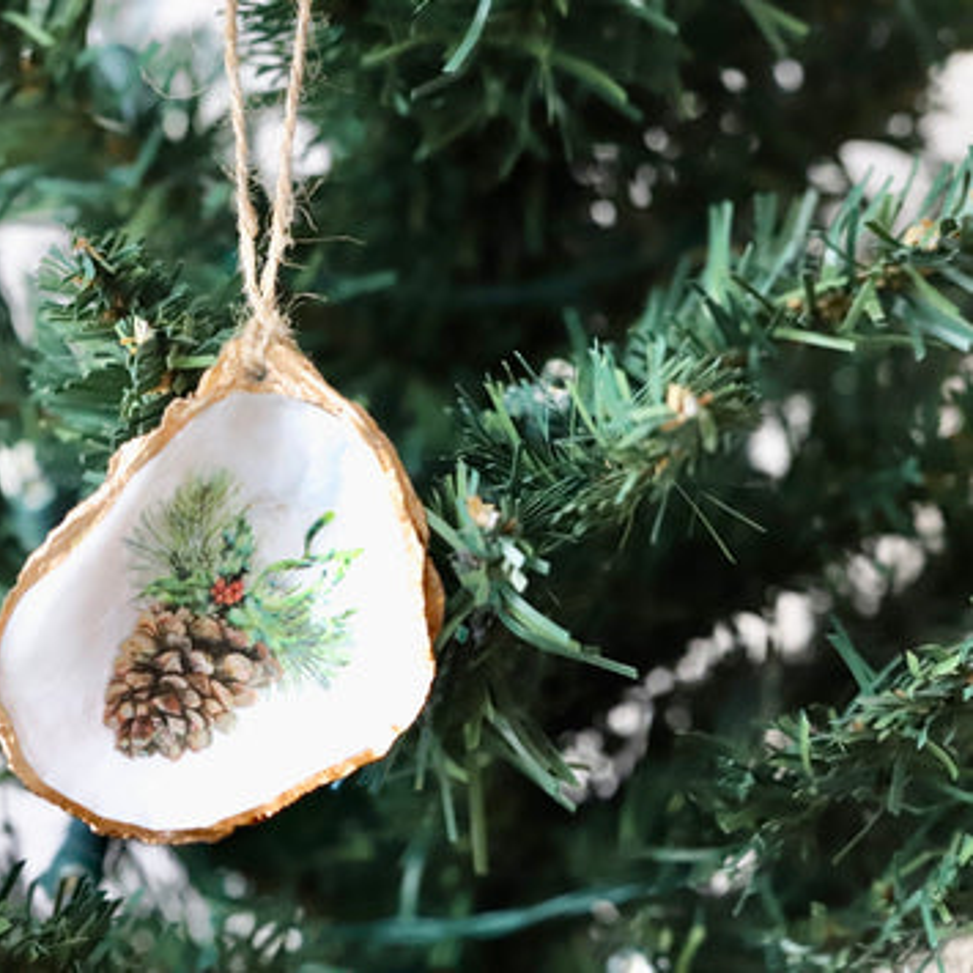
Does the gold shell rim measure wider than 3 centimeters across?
Yes.
